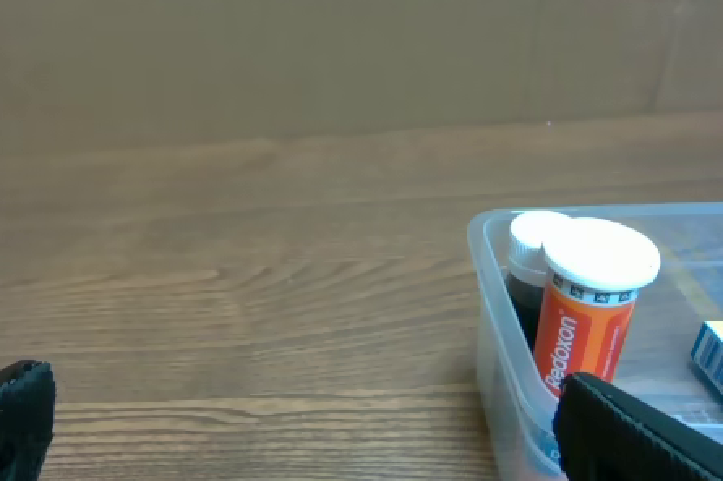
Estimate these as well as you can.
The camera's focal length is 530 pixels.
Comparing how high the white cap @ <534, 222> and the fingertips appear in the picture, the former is higher.
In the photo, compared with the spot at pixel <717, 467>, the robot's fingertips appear higher.
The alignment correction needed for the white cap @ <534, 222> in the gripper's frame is 99 millimeters to the right and 34 millimeters down.
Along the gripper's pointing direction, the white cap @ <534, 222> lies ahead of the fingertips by 129 millimeters.
